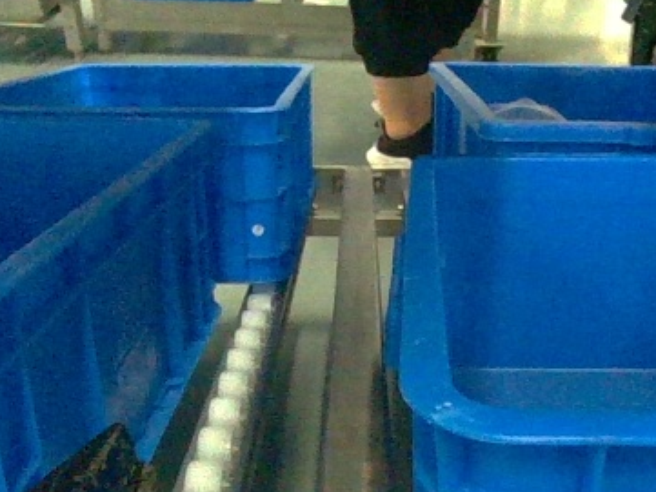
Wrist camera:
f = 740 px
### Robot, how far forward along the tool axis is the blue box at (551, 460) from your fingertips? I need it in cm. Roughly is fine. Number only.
7

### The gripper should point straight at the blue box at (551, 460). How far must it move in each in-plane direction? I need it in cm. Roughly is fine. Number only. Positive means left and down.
-3, 7

